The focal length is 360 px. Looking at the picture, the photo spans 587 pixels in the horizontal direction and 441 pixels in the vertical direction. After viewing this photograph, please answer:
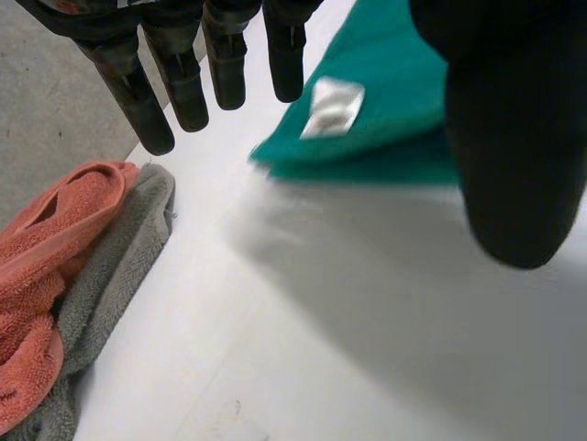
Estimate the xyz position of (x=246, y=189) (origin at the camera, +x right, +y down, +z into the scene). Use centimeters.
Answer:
(-3.5, -2.5, 26.1)

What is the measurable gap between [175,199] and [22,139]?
1.242 feet

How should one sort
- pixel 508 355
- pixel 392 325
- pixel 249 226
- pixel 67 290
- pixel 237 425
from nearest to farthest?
pixel 508 355
pixel 392 325
pixel 237 425
pixel 249 226
pixel 67 290

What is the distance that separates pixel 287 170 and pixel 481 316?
154 millimetres

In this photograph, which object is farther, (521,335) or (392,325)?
(392,325)

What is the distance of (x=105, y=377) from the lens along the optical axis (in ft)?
0.83

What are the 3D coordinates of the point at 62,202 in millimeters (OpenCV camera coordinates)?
(-211, -19, 326)

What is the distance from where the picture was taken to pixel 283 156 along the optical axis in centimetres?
24.0

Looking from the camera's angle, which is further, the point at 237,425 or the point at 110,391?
the point at 110,391

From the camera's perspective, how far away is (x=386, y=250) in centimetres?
15.3

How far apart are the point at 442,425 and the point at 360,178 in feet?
0.38

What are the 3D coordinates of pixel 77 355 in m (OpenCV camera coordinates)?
(-0.163, 0.098, 0.267)

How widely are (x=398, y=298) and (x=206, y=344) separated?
11.3 cm

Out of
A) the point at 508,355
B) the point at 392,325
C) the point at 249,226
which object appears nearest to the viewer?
the point at 508,355

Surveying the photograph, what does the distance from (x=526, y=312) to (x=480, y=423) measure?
0.115 ft

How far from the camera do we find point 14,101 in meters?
0.53

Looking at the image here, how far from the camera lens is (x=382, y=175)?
0.18 metres

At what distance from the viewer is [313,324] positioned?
0.16m

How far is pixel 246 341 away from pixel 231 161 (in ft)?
0.56

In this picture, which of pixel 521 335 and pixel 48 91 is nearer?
pixel 521 335

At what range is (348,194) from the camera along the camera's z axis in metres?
0.19

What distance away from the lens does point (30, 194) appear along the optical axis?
0.57 metres

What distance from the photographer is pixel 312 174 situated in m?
0.22
